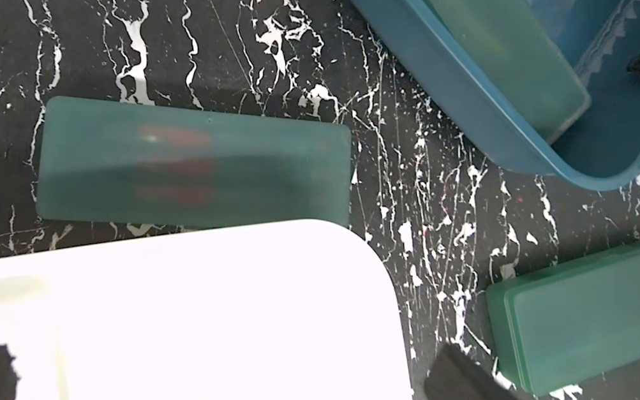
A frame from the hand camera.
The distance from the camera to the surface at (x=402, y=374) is 26.7 cm.
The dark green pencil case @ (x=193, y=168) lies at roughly 25.8 cm from the camera.
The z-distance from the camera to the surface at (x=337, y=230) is 24.7 cm.
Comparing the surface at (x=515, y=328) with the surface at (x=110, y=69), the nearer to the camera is the surface at (x=110, y=69).
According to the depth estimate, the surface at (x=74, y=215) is 22.8 cm from the camera.
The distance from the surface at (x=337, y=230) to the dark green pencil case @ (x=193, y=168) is 9.3 cm.
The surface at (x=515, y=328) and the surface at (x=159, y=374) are 25.2 cm apart.
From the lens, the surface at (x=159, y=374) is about 26.1 cm away.
